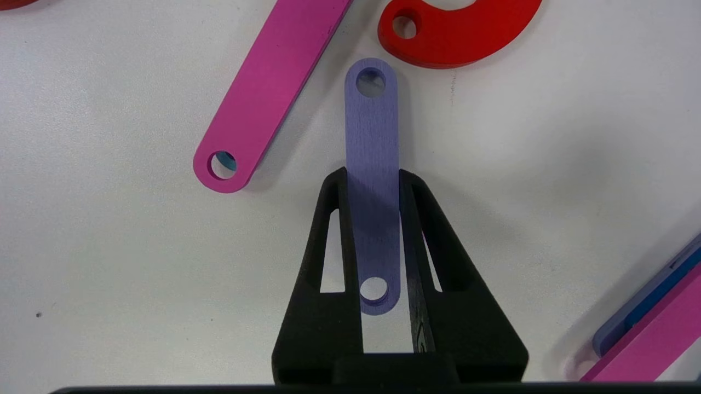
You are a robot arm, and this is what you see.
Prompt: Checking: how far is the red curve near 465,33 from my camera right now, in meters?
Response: 0.120 meters

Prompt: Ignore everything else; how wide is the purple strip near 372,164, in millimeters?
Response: 17 millimeters

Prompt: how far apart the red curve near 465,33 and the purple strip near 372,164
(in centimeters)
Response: 5.6 centimeters

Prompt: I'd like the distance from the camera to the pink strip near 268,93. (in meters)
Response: 0.115 meters

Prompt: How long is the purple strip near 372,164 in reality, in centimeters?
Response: 8.7 centimeters

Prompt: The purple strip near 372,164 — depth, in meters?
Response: 0.114 meters

